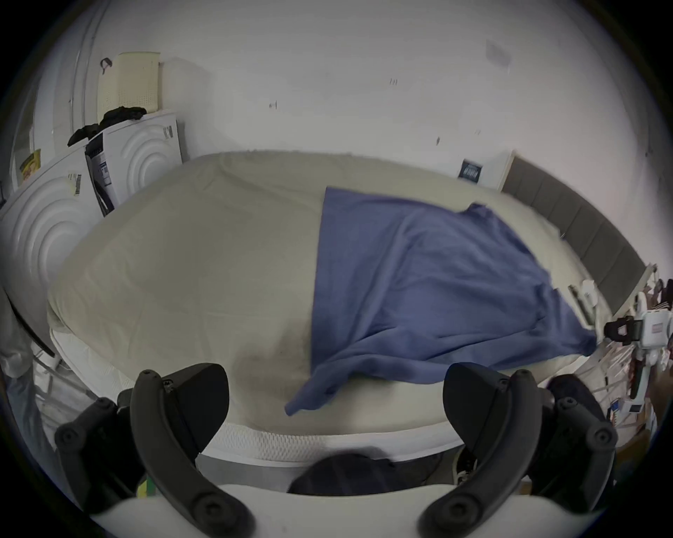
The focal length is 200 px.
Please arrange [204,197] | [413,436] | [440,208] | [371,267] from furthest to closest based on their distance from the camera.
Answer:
[440,208]
[204,197]
[371,267]
[413,436]

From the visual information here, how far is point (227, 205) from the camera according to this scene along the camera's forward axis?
1.341 ft

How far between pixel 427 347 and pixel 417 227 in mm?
271

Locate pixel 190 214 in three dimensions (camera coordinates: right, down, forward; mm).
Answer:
(-338, -128, 371)

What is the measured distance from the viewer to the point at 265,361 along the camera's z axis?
0.188 meters

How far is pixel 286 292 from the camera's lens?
0.256m

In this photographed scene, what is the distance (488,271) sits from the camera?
33.9 centimetres

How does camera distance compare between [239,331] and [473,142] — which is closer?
[239,331]

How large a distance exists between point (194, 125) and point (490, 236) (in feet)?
5.247

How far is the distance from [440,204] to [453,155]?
2.648 feet

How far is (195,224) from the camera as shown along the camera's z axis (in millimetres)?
345

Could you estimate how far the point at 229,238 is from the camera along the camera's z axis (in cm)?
32.4

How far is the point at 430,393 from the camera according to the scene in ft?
0.585

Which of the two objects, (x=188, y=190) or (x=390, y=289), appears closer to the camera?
(x=390, y=289)

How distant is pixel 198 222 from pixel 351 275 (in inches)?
13.38

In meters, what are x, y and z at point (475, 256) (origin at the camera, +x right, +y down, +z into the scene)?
(0.303, -0.029, 0.366)

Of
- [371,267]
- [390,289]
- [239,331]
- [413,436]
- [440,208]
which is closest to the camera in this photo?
[413,436]

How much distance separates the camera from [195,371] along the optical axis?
0.201 feet

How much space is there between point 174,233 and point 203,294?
0.208m

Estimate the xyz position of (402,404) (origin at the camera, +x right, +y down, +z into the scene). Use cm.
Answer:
(6.9, 14.2, 17.1)

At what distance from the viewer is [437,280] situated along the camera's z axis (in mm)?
302

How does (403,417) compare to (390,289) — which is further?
(390,289)

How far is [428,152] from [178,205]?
1281 mm
